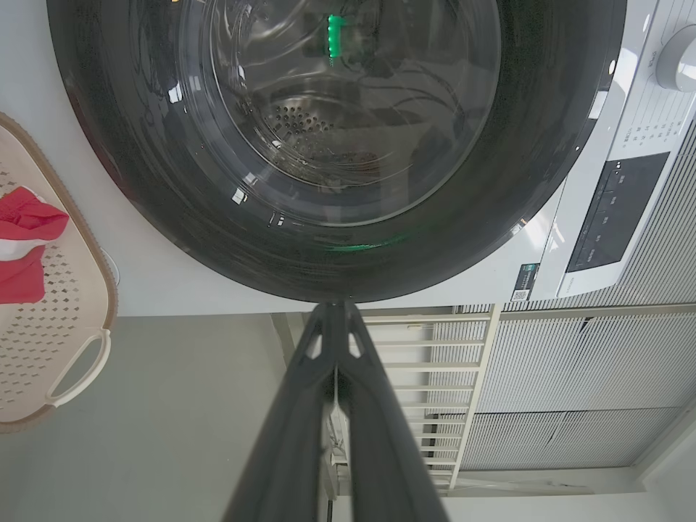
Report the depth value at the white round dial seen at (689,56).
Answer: around 12.7 in
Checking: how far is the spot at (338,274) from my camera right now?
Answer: around 17.7 in
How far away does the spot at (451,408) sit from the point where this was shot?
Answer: around 78.1 in
